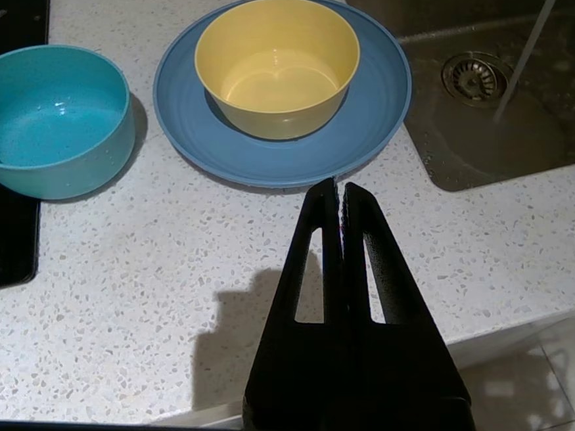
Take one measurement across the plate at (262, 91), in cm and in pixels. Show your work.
Actual span ~ 20.2 cm
Edge pixels: (153, 91), (410, 91)
Span in the image = 410 - 153 = 257 px
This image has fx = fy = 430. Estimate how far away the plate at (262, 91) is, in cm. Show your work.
Distance = focal length * actual span / span in the image = 430 * 20.2 / 257 = 33.8 cm
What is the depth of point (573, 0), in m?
0.703
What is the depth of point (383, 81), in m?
0.356
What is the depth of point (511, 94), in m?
0.636
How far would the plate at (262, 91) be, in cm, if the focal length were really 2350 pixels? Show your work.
Distance = focal length * actual span / span in the image = 2350 * 20.2 / 257 = 184.7 cm
